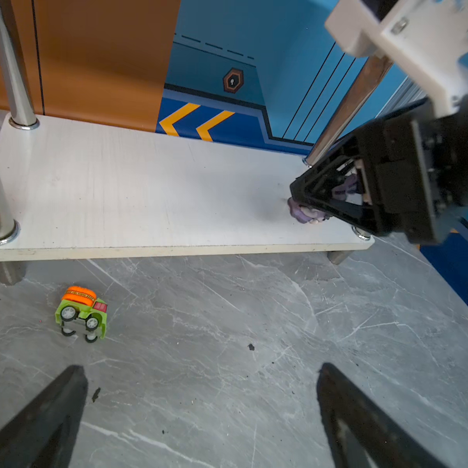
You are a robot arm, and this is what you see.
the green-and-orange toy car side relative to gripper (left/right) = left
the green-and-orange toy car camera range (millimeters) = 242
